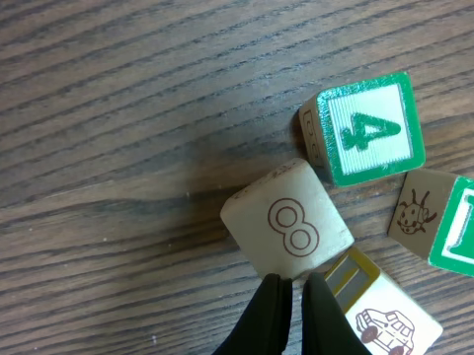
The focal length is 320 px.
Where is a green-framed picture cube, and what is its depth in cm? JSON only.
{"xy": [359, 116], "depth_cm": 9.4}
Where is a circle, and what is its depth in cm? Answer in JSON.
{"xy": [300, 235], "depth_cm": 9.5}
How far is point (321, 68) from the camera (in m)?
0.121
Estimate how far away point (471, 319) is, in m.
0.138
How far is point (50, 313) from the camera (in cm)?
11.9
